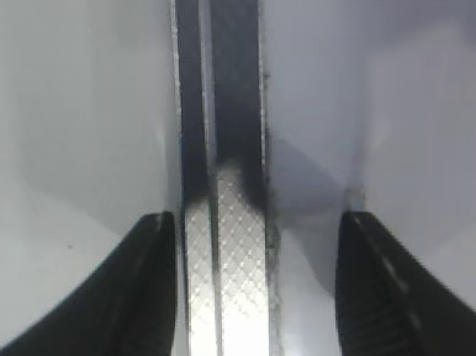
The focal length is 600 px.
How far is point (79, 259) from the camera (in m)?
0.115
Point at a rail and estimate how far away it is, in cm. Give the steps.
Position in the image: (226, 314)
Endpoints: (180, 119), (263, 115)
Size in the image = √((263 - 180)² + (119 - 115)²) = 83 px
True size ≈ 1.5 cm
Distance from the camera = focal length × true size / size in the image = 600 × 1.5 / 83 = 10.8 cm
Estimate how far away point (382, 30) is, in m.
0.106
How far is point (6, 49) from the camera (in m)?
0.101
